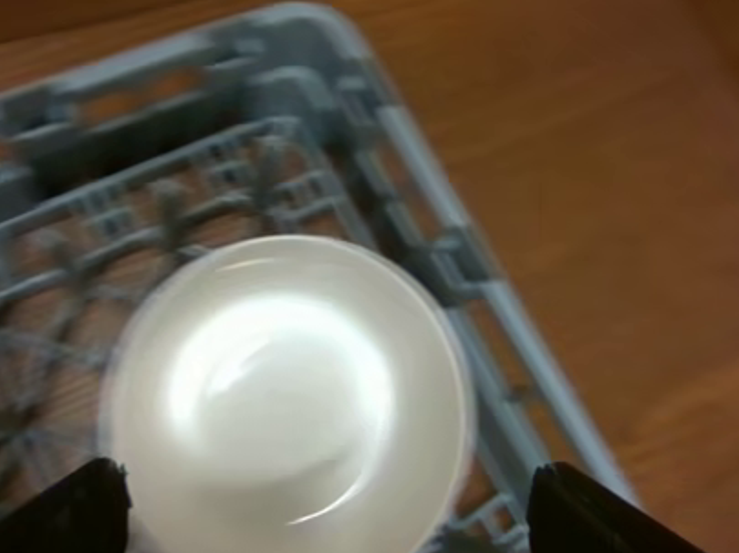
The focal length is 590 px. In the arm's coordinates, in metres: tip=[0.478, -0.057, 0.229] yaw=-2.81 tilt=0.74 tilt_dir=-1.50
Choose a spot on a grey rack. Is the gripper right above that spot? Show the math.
Grey rack: at (278, 148)
Going straight down, the gripper lands at: (229, 459)
Error right in the picture ≈ 0.019 m
Error up in the picture ≈ 0.178 m
Picture right, in the arm's axes = (cos(yaw), sin(yaw)) = (cos(-2.81), sin(-2.81)) = (-0.946, -0.326)
Picture up, in the arm's axes = (-sin(yaw), cos(yaw)) = (0.326, -0.946)
Move = error right × picture right + error up × picture up = 0.019 × (-0.946, -0.326) + 0.178 × (0.326, -0.946) = (0.040, -0.175) m
New position = tip + move = (0.478, -0.057) + (0.040, -0.175) = (0.518, -0.232) m
Length of the move = √(0.040² + (-0.175)²) = 0.180 m
Lined up (within 0.02 m)? 0.180 ≥ 0.02, so no
